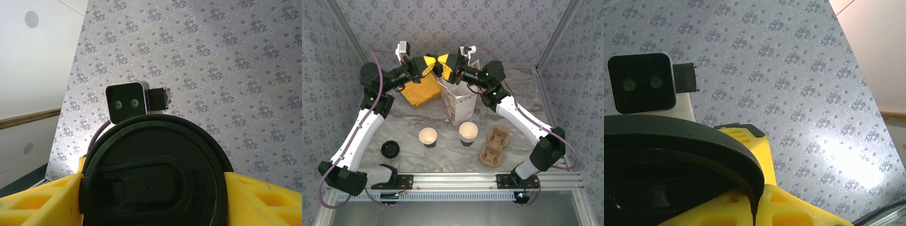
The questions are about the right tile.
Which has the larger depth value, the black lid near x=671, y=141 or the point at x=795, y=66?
point at x=795, y=66

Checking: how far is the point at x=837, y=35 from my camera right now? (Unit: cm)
79.5

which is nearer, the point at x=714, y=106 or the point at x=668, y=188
point at x=668, y=188

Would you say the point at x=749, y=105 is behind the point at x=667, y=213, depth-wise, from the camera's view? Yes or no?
yes

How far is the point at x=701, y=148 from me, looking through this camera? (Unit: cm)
6.7

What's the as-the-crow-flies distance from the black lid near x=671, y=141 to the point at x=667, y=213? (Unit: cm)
5.6

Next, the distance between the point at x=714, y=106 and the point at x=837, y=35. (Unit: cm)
46.1

